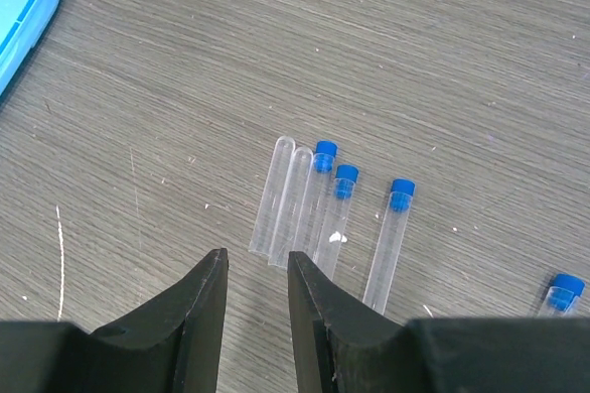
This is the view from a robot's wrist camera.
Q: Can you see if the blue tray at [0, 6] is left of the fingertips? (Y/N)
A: Y
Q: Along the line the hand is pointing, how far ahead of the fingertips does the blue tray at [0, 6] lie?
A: 23.1 centimetres
